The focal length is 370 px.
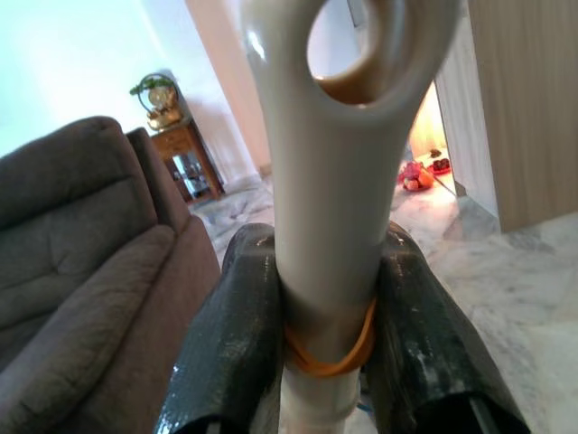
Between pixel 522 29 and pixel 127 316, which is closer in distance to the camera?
pixel 127 316

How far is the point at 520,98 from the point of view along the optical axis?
3.896 ft

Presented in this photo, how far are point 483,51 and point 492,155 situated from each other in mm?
338

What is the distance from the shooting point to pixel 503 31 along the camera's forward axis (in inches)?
43.96

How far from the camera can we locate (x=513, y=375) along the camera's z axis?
2.916 ft

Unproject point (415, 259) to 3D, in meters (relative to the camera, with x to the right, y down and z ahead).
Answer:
(0.024, 0.009, 0.072)

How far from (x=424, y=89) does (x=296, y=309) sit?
0.06 metres

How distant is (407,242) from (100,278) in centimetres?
99.5

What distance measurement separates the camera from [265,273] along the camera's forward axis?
6.7 centimetres

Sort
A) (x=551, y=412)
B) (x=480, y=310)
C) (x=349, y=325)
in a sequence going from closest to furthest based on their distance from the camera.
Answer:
1. (x=349, y=325)
2. (x=551, y=412)
3. (x=480, y=310)

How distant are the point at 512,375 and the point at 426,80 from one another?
103.9 centimetres

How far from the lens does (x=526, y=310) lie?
1032 millimetres

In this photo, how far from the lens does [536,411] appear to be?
2.673 feet

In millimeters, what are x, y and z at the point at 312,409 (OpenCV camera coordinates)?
(5, 46, 87)

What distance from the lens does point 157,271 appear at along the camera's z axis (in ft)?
3.24

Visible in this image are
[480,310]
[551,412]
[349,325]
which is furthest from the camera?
[480,310]

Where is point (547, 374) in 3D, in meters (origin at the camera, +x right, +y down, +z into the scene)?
(0.606, 0.375, 0.866)

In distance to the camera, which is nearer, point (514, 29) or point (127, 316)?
point (127, 316)

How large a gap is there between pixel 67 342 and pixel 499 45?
1441mm

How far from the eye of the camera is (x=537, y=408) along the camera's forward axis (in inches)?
32.23

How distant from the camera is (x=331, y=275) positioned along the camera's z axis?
65 mm

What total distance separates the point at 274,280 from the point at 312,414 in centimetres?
4.2

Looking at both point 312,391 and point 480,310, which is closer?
point 312,391
